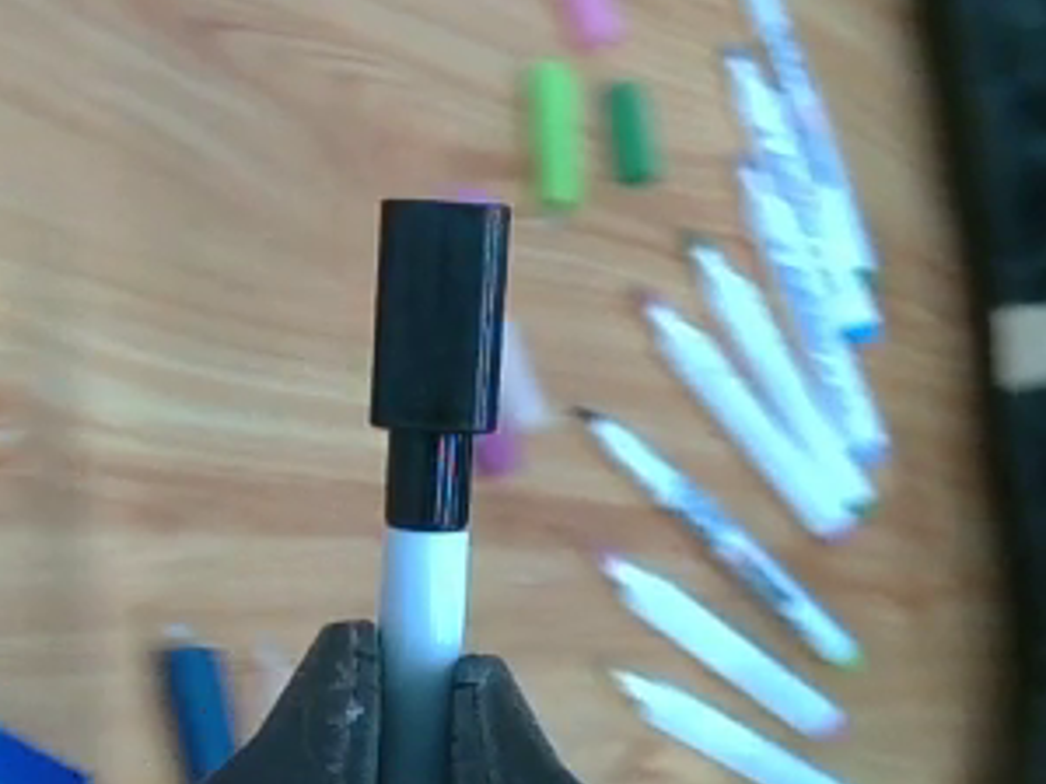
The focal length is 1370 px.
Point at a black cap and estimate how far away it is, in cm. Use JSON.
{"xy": [446, 253], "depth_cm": 13.3}
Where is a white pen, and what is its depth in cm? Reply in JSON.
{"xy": [662, 603], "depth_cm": 37.3}
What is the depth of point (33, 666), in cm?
25.4
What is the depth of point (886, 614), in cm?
46.4
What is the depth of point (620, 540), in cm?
37.5
